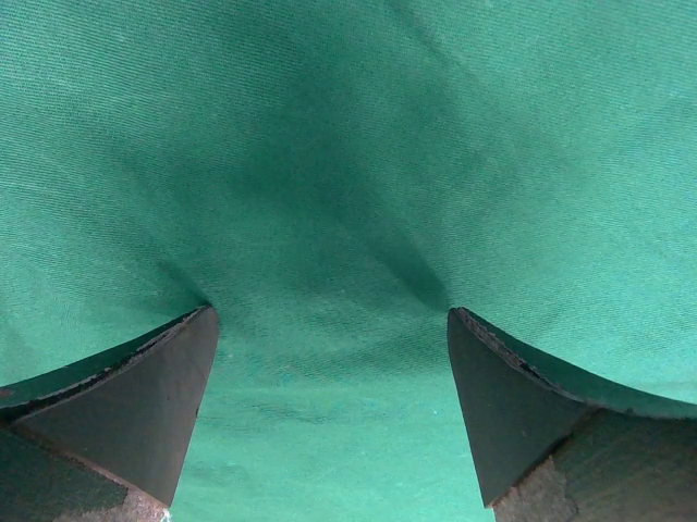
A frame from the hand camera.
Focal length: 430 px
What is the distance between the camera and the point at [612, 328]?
166 mm
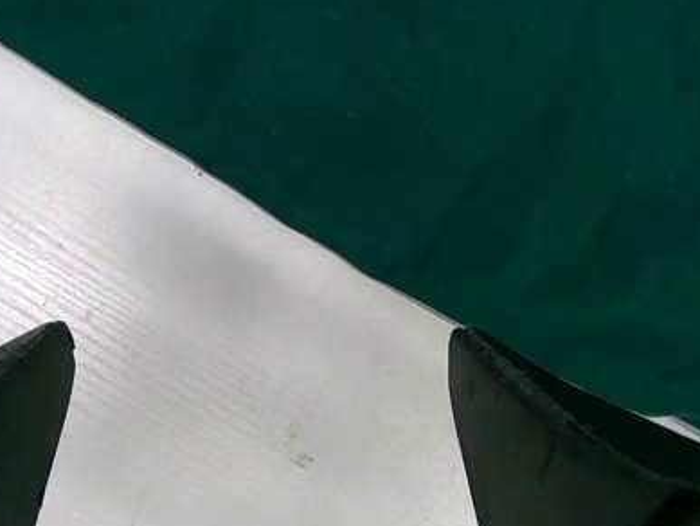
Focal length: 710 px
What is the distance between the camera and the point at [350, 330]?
300 mm
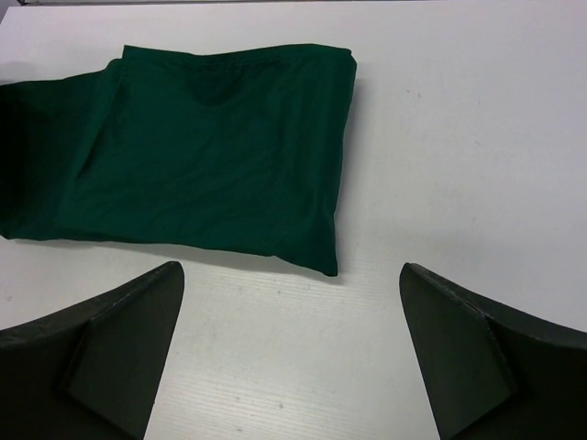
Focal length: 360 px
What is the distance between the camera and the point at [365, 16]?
564 mm
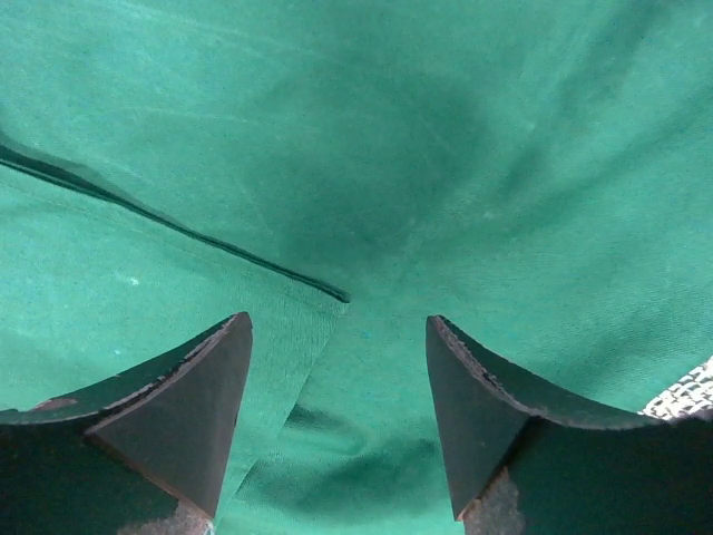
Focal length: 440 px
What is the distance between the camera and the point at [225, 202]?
165 mm
